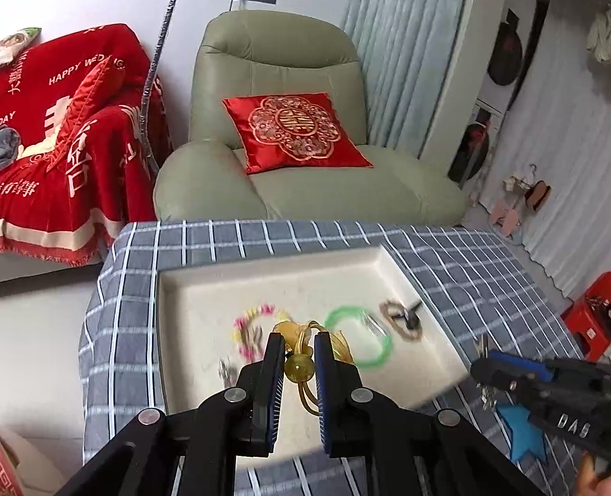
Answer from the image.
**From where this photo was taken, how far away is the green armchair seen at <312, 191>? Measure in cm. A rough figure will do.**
73 centimetres

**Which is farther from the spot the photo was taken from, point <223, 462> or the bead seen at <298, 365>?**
the bead seen at <298, 365>

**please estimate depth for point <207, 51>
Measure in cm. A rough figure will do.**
87 centimetres

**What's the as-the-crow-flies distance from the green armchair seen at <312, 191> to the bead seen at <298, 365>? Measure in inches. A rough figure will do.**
26 inches

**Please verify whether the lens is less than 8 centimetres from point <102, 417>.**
nope

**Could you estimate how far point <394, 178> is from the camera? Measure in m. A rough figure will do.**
0.89 metres

